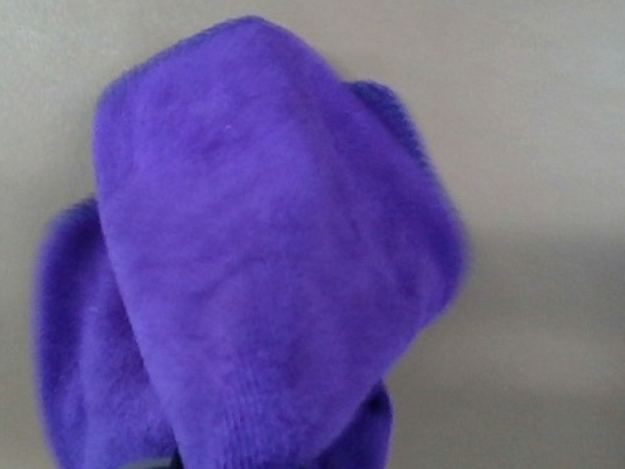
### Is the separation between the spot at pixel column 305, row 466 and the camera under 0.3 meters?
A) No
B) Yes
B

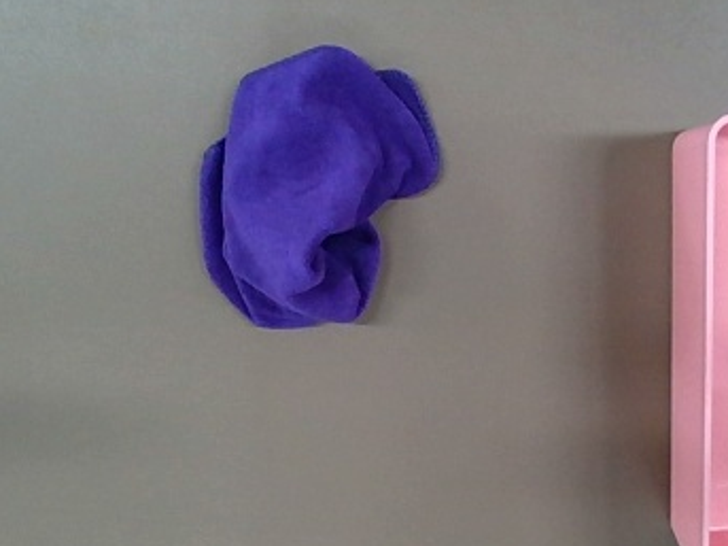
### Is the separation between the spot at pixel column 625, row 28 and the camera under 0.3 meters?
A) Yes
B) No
B

